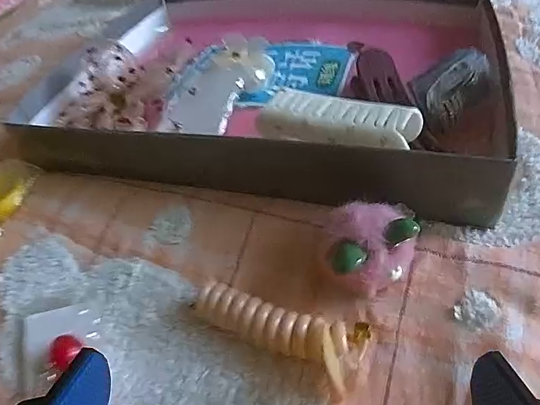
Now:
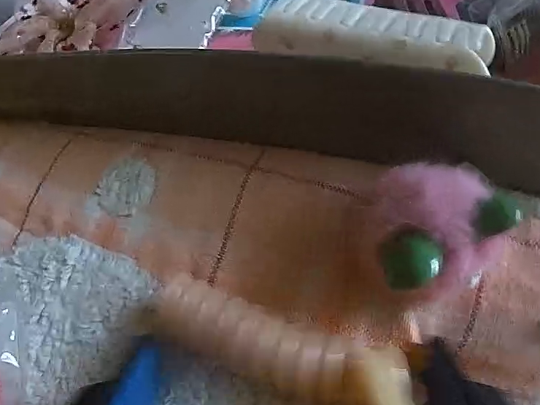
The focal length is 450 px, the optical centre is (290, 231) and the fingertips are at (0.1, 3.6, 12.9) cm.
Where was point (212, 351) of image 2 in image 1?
[230, 328]
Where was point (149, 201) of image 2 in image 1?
[189, 234]
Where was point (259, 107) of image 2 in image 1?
[261, 172]
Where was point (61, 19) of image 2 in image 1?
[114, 94]
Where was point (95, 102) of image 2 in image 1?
[147, 165]
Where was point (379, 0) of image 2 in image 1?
[352, 81]
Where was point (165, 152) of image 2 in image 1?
[198, 201]
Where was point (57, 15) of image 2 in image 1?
[110, 91]
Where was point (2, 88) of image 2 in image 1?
[74, 151]
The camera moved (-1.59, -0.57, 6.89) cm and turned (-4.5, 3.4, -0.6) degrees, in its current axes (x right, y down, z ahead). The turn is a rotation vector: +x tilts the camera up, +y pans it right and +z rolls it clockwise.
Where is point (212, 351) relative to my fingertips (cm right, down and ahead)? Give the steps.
In image 1: (230, 328)
Lens distortion: small
Corrected for the turn = (230, 328) rotated by (4.5, -3.4, 0.6) degrees = (203, 292)
Shift in y = 292 - 351 = -59 px
Pixels from centre = 292 - 231 = 61 px
Depth = (focal length * move down - pixels from centre * move ahead) / shift = (450 * (-0.57) - 61 * 6.89) / (-59) = (-256.5 - 420.29) / (-59) = -676.79 / (-59) = 11.5 cm
Right of the camera: about -2.1 cm
Down from the camera: about 3.2 cm
From the fingertips = (right, down, depth) - fingertips = (-2.1, 3.2, 11.5) - (0.1, 3.6, 12.9) = (-2.2, -0.4, -1.4) cm
Would closing now pinch that exact spot? maybe
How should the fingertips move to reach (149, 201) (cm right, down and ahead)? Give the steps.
In image 1: (189, 234)
Lens distortion: too large to triangulate
Estimated depth: about 14.0 cm
Right of the camera = (x - centre x) * depth / focal length = (149 - 290) * 14.0 / 450 = -4.4 cm
Down from the camera = (y - centre y) * depth / focal length = (201 - 231) * 14.0 / 450 = -0.9 cm
From the fingertips = (right, down, depth) - fingertips = (-4.4, -0.9, 14.0) - (0.1, 3.6, 12.9) = (-4.5, -4.5, 1.1) cm
Would closing now pinch that exact spot? no
